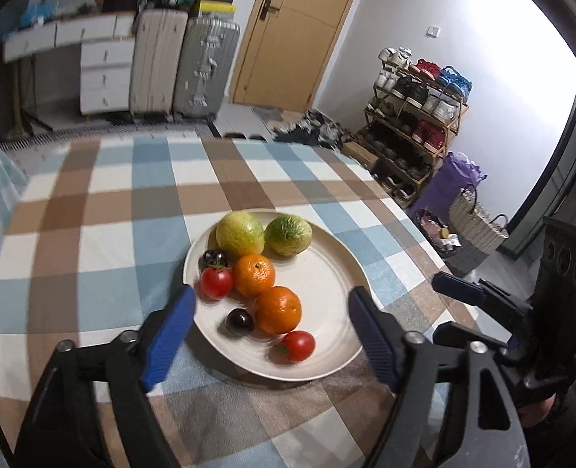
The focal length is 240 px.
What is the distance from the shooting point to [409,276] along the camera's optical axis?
34.9 cm

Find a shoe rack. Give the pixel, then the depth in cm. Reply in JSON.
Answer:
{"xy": [415, 102], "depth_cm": 125.0}

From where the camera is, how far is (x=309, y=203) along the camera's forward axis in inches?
15.31

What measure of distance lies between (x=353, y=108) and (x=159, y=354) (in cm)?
244.1

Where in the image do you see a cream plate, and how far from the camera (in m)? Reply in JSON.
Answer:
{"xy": [328, 275], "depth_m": 0.289}

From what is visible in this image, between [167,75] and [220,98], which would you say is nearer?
[167,75]

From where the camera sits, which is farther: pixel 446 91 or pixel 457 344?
pixel 446 91

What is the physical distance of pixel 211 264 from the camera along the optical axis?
0.213 m

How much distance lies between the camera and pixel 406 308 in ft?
0.980

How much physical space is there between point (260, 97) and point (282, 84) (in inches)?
10.38

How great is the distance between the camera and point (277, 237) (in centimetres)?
26.3

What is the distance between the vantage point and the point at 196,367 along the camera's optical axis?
16.9 centimetres

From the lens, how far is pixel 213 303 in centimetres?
21.2

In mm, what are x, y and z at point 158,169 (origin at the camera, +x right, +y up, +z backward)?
(-197, 97, -323)

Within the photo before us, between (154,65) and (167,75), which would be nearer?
(154,65)

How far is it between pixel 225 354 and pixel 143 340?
4.05 inches

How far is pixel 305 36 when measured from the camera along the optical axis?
5.710 ft

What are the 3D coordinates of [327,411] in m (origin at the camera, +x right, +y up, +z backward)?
(0.039, -0.162, -0.176)

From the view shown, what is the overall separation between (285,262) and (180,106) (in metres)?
1.551
